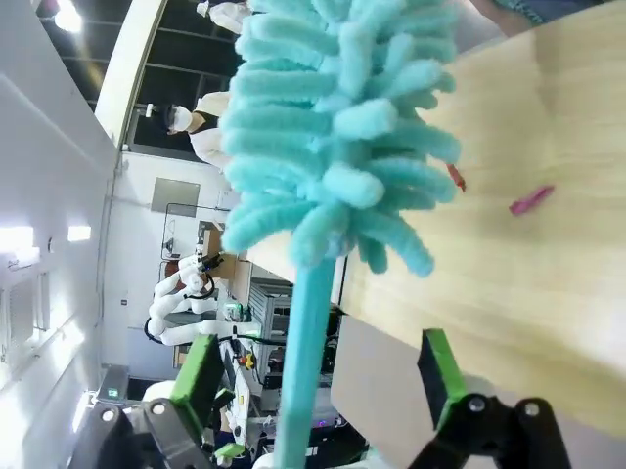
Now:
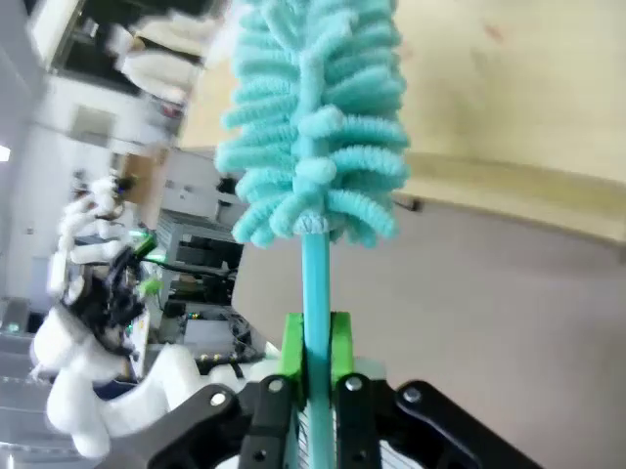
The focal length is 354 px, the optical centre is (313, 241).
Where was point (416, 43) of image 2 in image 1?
[562, 182]
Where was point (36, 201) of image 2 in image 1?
[127, 274]
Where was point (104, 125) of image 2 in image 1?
[186, 195]
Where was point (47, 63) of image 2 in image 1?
[115, 139]
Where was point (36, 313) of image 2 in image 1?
[136, 379]
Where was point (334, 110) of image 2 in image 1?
moved
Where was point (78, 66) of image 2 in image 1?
[148, 140]
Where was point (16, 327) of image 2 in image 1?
[115, 393]
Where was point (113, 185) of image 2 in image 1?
[199, 264]
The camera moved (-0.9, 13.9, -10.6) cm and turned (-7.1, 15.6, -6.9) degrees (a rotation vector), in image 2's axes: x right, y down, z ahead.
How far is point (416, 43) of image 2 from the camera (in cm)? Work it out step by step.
In image 1: (562, 182)
Lens distortion: too large to triangulate
Estimated depth ≈ 26.7 cm
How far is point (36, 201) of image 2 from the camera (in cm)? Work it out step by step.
In image 1: (127, 274)
Lens distortion: too large to triangulate
Estimated depth ≈ 483.0 cm
